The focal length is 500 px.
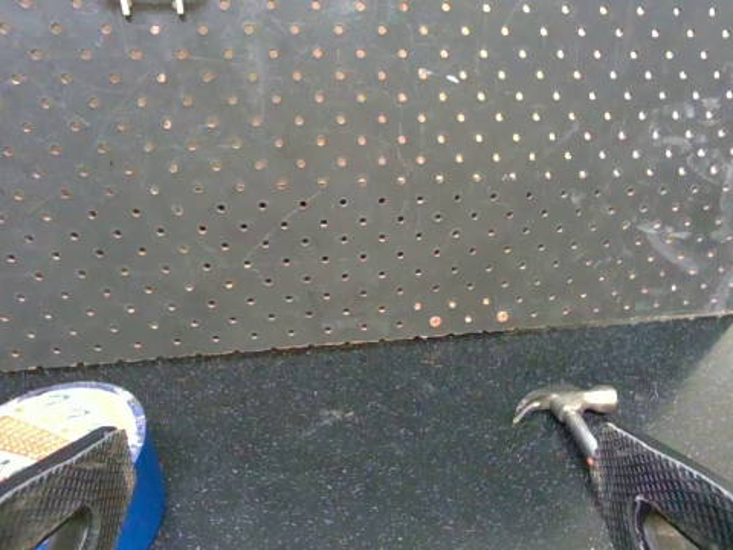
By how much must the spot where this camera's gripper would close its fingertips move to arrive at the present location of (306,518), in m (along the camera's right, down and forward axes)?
(-0.029, 0.088, 0.145)

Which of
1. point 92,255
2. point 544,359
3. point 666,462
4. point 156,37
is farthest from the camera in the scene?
point 544,359

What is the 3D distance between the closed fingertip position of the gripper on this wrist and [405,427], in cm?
20.8

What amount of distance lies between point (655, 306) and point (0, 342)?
469 mm

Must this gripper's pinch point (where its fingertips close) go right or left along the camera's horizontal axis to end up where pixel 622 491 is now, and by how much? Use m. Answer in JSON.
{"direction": "right", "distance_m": 0.045}

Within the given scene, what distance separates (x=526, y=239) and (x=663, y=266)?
118mm

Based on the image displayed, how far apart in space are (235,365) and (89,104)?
182 millimetres

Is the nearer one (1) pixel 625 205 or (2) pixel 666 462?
(2) pixel 666 462

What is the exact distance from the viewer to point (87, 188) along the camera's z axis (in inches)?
11.65

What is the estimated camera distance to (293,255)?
32.9 centimetres

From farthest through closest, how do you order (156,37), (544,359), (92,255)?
(544,359), (92,255), (156,37)

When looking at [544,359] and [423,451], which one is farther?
[544,359]

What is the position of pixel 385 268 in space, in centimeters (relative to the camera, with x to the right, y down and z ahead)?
(1.3, -0.5, 34.2)

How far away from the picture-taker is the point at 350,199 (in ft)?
1.056

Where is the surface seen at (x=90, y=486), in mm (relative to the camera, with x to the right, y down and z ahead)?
(-45, 35, 81)

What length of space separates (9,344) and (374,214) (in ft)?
0.827

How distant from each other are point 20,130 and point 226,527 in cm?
24.4

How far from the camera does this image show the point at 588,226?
1.170 ft

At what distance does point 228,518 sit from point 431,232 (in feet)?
0.683

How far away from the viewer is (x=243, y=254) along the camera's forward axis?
324mm

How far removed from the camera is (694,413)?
311 mm

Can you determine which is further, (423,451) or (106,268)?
(106,268)

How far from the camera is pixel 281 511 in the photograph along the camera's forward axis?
0.247m

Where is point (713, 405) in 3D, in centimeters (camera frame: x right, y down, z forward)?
(22.1, 8.3, 31.6)

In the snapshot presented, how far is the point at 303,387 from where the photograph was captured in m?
0.323

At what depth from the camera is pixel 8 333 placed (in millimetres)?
319

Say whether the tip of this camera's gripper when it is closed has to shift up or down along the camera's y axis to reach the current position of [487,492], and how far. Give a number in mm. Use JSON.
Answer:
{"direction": "down", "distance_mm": 82}
